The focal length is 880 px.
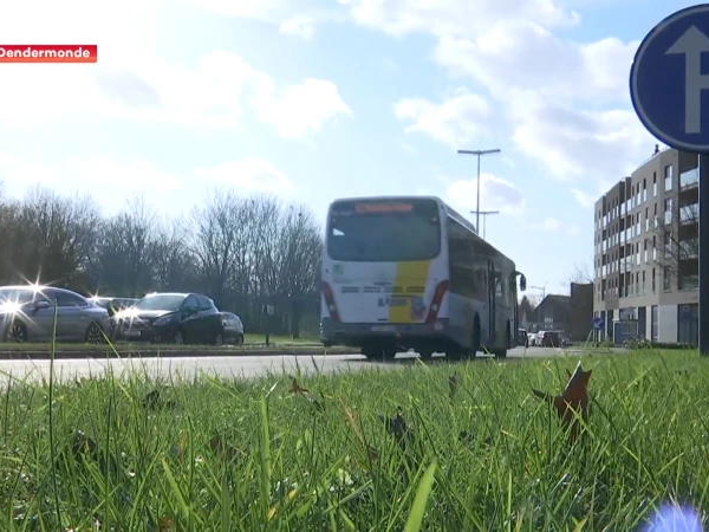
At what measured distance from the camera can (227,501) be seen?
1.23 meters

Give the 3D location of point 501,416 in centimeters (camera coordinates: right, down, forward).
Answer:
(43, 44, 259)

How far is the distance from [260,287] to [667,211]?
3502cm

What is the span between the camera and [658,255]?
221ft

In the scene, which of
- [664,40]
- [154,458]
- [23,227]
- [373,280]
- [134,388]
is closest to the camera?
[154,458]

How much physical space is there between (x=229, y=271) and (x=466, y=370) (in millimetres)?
71173

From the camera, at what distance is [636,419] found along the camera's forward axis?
8.44ft

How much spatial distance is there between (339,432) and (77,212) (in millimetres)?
69763

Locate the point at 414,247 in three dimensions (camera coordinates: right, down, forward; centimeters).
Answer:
(122, -37, 1794)

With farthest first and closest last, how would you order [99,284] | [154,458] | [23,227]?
[99,284], [23,227], [154,458]

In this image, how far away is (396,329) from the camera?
17.7 meters

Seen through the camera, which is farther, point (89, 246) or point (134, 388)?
point (89, 246)

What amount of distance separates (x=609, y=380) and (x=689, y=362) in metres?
2.96

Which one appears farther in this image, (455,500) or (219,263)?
(219,263)

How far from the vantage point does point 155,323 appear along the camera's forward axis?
23.9 metres

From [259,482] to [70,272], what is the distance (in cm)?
6553

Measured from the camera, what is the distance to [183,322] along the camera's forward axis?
975 inches

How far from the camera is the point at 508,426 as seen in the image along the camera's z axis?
94.8 inches

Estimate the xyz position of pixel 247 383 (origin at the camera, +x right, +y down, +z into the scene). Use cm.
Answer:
(-56, 62, 462)

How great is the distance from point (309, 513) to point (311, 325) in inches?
2948

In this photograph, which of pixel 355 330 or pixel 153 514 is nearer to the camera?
pixel 153 514

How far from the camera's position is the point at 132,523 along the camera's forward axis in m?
1.37

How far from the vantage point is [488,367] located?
5228 mm
